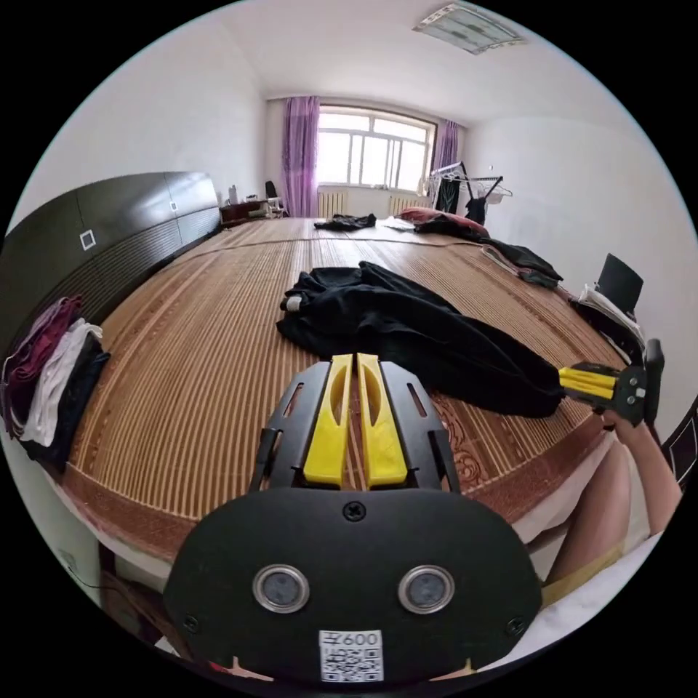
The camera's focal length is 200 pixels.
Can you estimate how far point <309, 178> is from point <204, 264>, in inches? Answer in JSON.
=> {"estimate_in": 179.0}
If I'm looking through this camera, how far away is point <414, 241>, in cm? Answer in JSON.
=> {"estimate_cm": 110.3}
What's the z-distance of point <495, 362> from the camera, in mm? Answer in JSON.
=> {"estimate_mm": 301}
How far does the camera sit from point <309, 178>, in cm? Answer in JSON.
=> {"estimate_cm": 354.4}
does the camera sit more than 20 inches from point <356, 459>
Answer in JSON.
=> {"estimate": false}
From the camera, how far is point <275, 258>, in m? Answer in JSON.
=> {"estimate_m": 0.766}
